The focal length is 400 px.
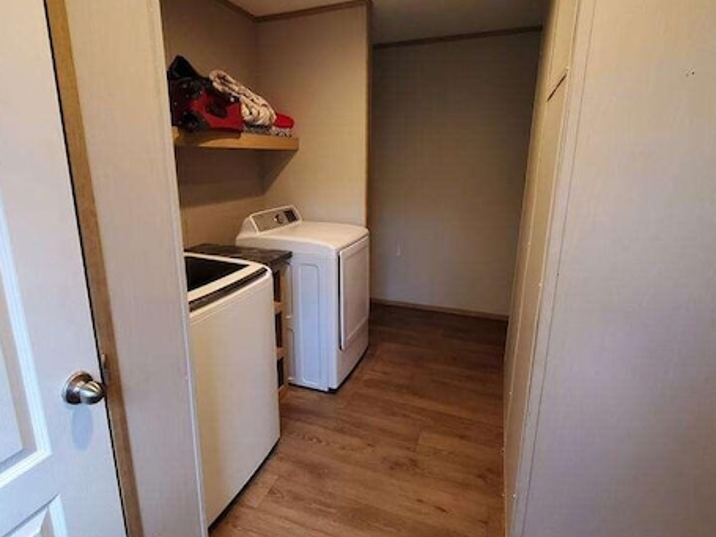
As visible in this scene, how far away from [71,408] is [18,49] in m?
0.65

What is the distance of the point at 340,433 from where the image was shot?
85.3 inches

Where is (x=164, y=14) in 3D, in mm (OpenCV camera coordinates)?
(-949, -1236, 1774)

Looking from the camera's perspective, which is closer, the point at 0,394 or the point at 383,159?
the point at 0,394

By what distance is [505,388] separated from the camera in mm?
2448

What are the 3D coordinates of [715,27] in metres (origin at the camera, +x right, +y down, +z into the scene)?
(0.73, -0.50, 0.88)

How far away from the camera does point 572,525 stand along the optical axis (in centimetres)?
129

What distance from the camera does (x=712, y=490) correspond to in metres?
1.14

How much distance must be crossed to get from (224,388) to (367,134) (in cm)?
174

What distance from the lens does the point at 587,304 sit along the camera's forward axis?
1.10 m

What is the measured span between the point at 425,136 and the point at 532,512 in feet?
9.21

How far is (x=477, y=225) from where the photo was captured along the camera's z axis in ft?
11.5

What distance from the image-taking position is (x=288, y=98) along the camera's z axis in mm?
2595

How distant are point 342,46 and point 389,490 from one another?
2402mm

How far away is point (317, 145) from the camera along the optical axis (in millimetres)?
2614

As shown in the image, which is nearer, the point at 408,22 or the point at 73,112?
the point at 73,112

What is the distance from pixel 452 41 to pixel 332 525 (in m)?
3.27

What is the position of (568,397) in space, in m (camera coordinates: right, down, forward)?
(0.56, 0.34, 1.18)

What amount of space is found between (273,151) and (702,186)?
7.69 ft

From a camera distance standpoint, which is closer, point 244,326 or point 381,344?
point 244,326

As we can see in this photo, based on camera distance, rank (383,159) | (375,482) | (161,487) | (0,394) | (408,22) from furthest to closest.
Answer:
(383,159)
(408,22)
(375,482)
(161,487)
(0,394)

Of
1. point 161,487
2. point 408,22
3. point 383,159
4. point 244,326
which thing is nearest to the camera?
point 161,487

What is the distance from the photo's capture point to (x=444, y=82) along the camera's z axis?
3240mm
